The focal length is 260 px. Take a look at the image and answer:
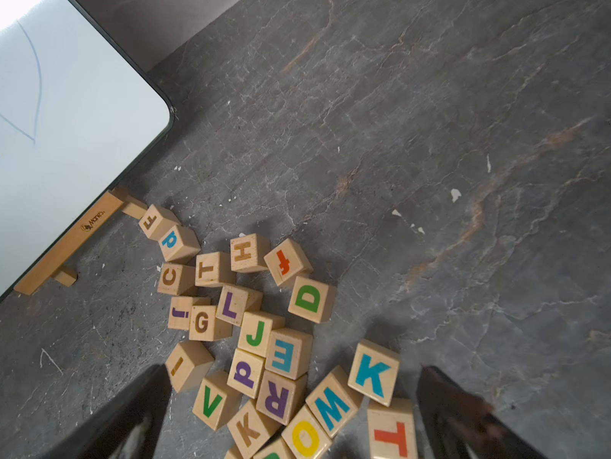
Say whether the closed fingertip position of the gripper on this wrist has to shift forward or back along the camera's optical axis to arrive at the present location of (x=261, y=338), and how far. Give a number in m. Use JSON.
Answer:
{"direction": "forward", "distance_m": 0.123}

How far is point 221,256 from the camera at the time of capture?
254 mm

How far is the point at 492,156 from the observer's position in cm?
21.6

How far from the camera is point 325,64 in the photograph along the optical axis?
0.294 meters

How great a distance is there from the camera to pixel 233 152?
0.313 m

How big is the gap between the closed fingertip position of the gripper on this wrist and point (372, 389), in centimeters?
11.5

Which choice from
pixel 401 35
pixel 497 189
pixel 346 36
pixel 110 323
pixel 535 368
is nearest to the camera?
pixel 535 368

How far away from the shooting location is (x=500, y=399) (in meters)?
0.182

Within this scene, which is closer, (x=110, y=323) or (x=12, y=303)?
(x=110, y=323)

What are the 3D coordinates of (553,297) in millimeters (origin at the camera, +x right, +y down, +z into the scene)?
(172, 44, 185)

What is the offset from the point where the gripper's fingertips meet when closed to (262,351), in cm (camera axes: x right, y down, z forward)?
(-3.5, 4.5, 12.1)

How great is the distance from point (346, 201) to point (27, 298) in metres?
0.536

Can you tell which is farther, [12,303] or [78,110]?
[12,303]

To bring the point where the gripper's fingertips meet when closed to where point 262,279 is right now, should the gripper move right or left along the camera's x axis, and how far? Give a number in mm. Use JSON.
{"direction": "left", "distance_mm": 42}

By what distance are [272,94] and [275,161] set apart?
0.085m

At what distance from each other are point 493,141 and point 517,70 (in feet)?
0.204

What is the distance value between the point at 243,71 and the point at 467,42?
0.252 m

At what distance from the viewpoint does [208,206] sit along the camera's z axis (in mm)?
309

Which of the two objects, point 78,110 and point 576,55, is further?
point 78,110

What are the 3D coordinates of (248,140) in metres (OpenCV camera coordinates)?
(-0.071, -0.100, 0.309)

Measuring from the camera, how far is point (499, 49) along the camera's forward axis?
0.233 metres

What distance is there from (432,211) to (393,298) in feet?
0.251

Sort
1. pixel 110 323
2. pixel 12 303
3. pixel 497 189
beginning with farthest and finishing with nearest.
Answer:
1. pixel 12 303
2. pixel 110 323
3. pixel 497 189

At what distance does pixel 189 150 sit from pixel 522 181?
358 millimetres

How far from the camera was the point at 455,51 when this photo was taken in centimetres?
24.6

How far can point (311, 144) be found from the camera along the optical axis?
0.277 m

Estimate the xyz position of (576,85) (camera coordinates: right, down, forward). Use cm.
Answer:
(21.0, -10.4, 20.8)
